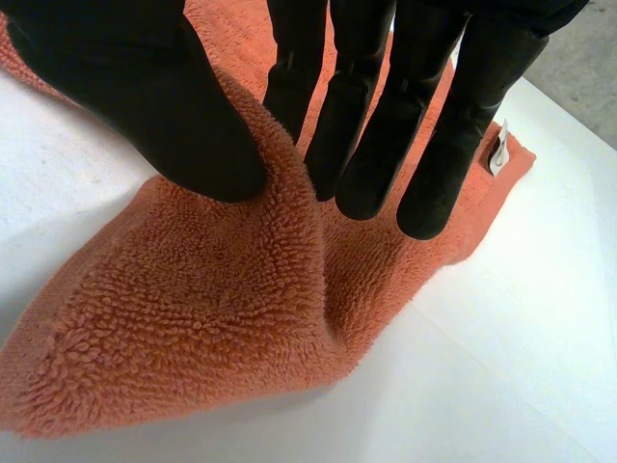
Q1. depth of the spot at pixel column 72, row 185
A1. ~14.1 centimetres

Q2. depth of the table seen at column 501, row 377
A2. ~17.1 centimetres

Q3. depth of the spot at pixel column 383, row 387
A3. ~14.3 centimetres

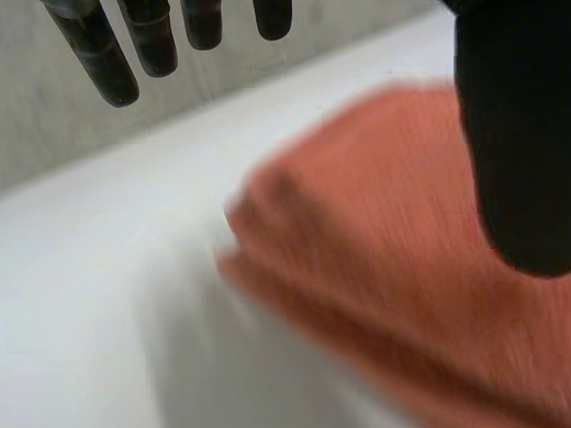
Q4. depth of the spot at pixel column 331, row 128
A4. ~25.0 centimetres

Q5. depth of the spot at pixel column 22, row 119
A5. ~56.0 centimetres

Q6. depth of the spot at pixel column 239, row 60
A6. ~65.1 centimetres

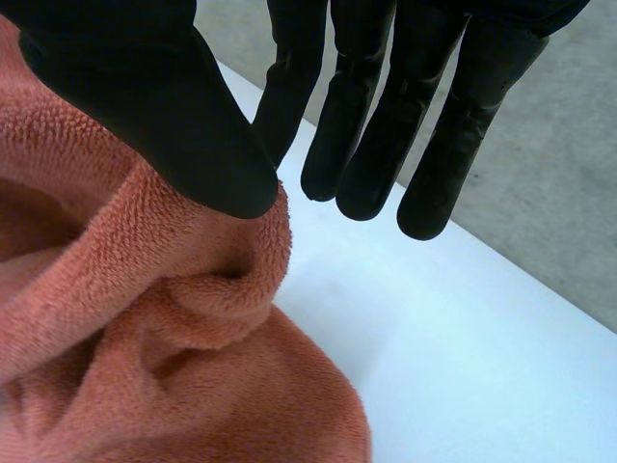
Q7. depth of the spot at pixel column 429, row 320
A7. ~38.1 centimetres

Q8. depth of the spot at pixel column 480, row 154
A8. ~56.4 centimetres

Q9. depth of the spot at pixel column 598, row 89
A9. ~47.1 centimetres

